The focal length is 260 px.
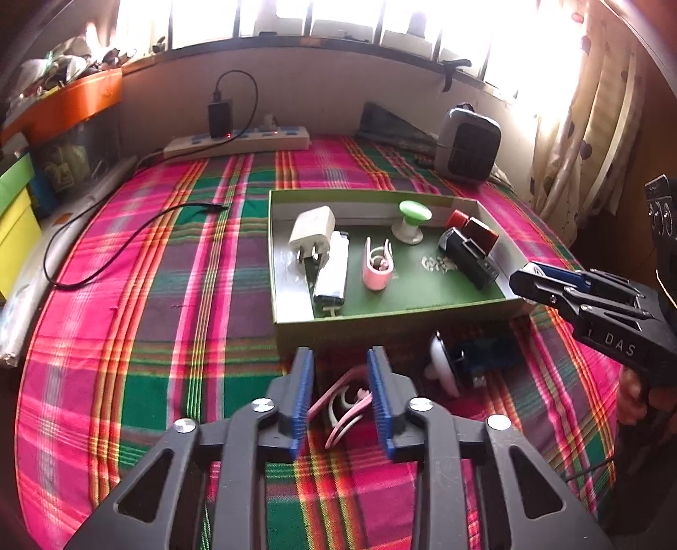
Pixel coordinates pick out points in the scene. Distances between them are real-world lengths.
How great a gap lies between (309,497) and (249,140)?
1.505ft

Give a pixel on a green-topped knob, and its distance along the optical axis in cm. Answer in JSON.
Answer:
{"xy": [412, 215], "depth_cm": 23.3}

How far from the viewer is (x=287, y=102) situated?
1.368ft

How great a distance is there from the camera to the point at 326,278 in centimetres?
19.3

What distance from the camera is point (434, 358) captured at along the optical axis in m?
0.143

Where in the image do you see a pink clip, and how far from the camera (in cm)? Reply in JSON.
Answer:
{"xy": [376, 270], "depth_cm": 19.3}

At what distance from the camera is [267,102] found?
40.8 cm

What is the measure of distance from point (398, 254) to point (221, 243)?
6.52 inches

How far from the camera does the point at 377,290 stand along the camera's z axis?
0.674ft

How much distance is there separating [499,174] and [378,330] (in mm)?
547

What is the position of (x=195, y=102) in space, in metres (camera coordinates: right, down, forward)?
(-0.283, -0.369, 0.362)

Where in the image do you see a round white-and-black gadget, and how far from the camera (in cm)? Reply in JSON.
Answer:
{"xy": [442, 366], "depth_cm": 13.8}

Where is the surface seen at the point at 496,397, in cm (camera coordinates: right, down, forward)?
(11.8, 8.1, 15.5)

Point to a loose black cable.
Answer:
(130, 240)

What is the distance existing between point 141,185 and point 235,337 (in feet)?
1.044

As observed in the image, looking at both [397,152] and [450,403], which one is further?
[397,152]

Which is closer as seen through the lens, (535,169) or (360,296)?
(360,296)

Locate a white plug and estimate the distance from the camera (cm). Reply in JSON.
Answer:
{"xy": [311, 230], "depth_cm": 20.4}

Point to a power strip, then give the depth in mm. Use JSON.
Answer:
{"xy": [237, 141], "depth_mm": 360}

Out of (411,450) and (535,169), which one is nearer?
(411,450)

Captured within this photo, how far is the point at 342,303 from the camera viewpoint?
0.184 m

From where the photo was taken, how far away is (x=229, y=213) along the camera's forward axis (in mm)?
253

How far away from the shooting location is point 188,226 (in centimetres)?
23.3
